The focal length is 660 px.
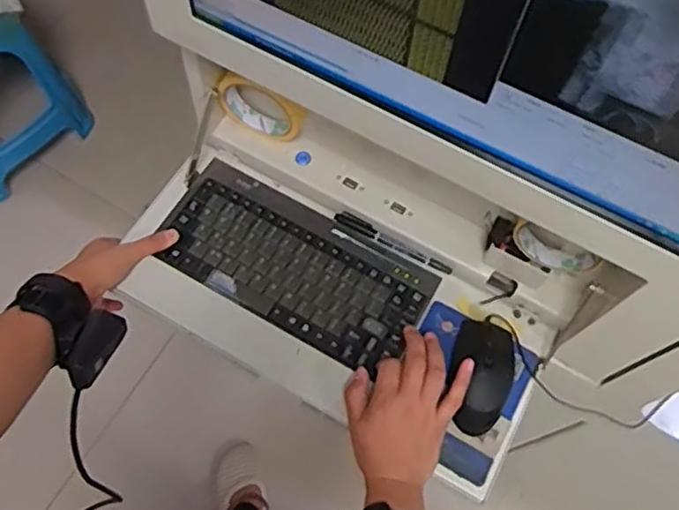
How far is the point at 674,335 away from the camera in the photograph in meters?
0.552

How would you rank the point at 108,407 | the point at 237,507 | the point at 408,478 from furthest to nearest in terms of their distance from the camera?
the point at 108,407
the point at 237,507
the point at 408,478

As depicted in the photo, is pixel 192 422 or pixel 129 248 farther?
pixel 192 422

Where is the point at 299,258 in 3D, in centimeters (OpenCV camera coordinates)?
(-4.4, 0.3, 71.9)

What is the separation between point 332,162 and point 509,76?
1.119 feet

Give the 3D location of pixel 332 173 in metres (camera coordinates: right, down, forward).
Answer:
(-0.007, -0.091, 0.738)

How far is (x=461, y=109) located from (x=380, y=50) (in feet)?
0.230

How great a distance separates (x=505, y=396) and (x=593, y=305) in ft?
0.405

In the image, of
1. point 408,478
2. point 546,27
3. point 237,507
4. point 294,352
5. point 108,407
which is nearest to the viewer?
point 546,27

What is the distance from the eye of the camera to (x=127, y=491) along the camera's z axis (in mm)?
1396

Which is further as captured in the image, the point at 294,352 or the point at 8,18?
the point at 8,18

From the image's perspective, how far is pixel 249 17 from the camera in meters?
0.506

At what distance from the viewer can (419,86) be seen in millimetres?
467

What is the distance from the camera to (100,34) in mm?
2007

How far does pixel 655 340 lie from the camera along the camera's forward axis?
570 millimetres

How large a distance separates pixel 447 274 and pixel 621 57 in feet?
1.265

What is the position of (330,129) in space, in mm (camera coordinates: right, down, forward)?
(-10, -139, 730)

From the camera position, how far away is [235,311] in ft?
2.266

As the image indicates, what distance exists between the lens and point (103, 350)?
1.956ft

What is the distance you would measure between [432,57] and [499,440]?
0.394 metres

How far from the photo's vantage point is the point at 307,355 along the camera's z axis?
2.213ft

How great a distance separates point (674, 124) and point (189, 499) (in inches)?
48.89

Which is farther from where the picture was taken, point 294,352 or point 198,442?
point 198,442
